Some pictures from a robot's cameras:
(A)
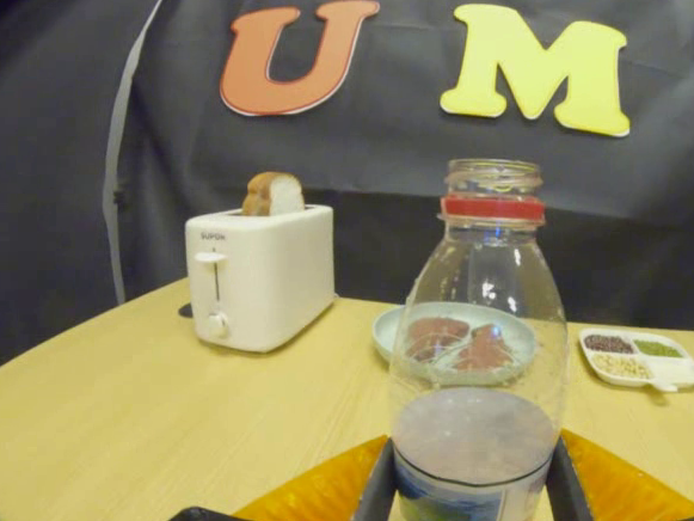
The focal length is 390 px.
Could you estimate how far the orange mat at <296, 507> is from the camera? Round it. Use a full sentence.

As far as I can tell, the orange mat at <296, 507> is 0.09 m from the camera.

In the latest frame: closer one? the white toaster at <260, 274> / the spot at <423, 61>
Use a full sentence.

Measured from the camera, the closer of the white toaster at <260, 274> and the spot at <423, 61> is the white toaster at <260, 274>.

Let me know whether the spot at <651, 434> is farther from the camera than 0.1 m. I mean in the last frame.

yes

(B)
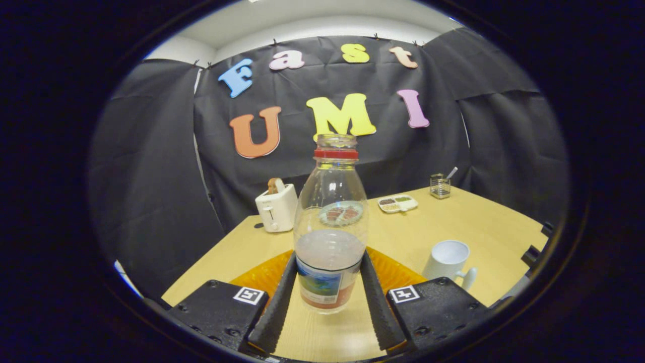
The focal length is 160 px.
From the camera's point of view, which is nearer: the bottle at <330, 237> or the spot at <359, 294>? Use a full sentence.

Of the bottle at <330, 237> and the spot at <359, 294>, the one in front from the camera's view is the bottle at <330, 237>.

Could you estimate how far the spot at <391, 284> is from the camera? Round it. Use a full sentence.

The distance between the camera and the spot at <391, 284> comes out to 0.08 m.

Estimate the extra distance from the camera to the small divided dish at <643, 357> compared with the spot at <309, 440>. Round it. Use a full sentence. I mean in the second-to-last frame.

The distance from the camera to the small divided dish at <643, 357> exceeds that to the spot at <309, 440> by 0.08 m.

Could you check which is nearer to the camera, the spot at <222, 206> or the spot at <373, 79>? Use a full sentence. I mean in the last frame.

Measured from the camera, the closer of the spot at <222, 206> and the spot at <373, 79> is the spot at <373, 79>.

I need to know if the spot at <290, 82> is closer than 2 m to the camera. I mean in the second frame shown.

yes

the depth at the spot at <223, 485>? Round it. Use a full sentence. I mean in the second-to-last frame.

As far as I can tell, the spot at <223, 485> is 0.21 m from the camera.

